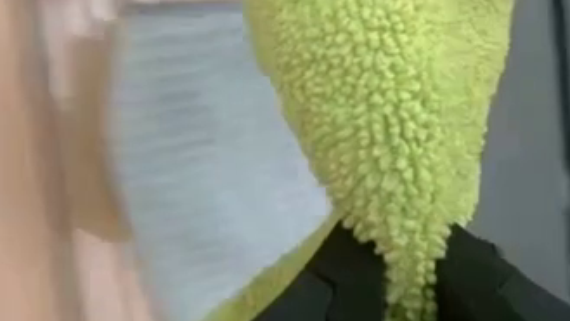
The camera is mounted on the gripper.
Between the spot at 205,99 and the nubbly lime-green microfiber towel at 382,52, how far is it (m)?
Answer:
My estimate is 0.200m.
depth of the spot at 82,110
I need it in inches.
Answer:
Roughly 10.2in.
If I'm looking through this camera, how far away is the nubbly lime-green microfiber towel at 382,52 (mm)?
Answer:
I'd say 87mm.
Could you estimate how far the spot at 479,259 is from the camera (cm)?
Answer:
About 7.9cm from the camera.
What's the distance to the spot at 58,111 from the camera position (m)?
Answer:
About 0.255m from the camera.
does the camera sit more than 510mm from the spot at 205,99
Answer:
no
